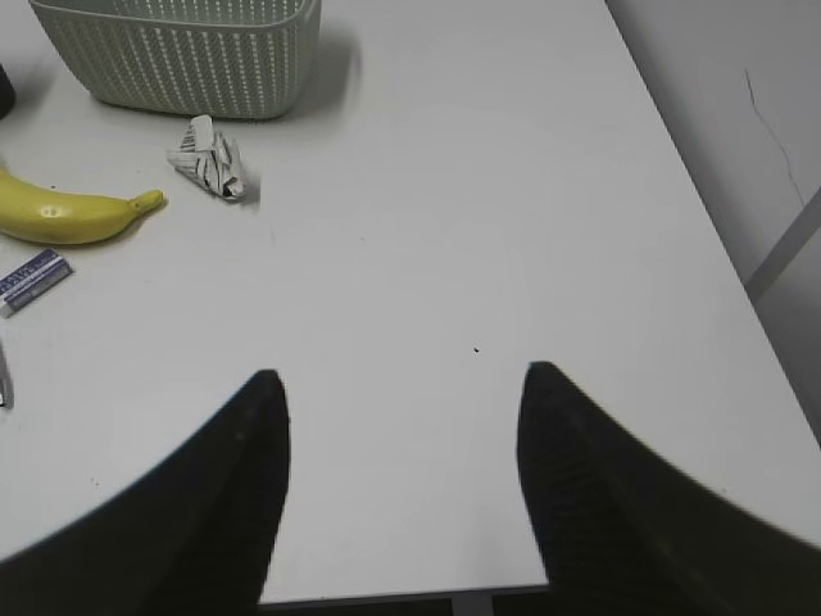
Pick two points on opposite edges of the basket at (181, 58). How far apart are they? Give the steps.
Real span ≈ 18.3 cm
Edges: (63, 60), (312, 60)
Span in the image = 312 − 63 = 249 px
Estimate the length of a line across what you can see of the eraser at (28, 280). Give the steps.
Real span ≈ 2.1 cm
Edges: (20, 267), (38, 295)
Span in the image = √((38 − 20)² + (295 − 267)²) = 33 px
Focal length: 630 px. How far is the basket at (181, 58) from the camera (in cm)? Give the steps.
Depth = focal length × real span ÷ span in the image = 630 × 18.3 ÷ 249 = 46.3 cm
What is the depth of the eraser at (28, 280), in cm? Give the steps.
Depth = focal length × real span ÷ span in the image = 630 × 2.1 ÷ 33 = 40.1 cm
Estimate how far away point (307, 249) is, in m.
0.426
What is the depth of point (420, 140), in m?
0.499
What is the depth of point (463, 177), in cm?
47.5
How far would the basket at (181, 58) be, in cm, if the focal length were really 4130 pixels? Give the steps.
Depth = focal length × real span ÷ span in the image = 4130 × 18.3 ÷ 249 = 303.5 cm
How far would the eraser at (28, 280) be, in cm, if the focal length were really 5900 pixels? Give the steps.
Depth = focal length × real span ÷ span in the image = 5900 × 2.1 ÷ 33 = 375.5 cm
